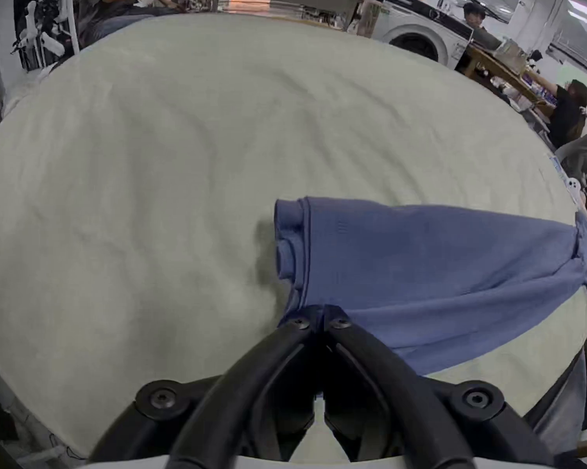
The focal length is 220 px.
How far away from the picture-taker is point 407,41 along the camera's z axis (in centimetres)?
82.8

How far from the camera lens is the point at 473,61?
2.548ft

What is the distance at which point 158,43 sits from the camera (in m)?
0.297

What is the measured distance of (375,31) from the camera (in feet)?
2.658

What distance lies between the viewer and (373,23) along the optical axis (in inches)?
30.46

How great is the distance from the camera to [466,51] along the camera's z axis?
0.753 metres

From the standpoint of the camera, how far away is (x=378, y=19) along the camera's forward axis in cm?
74.1
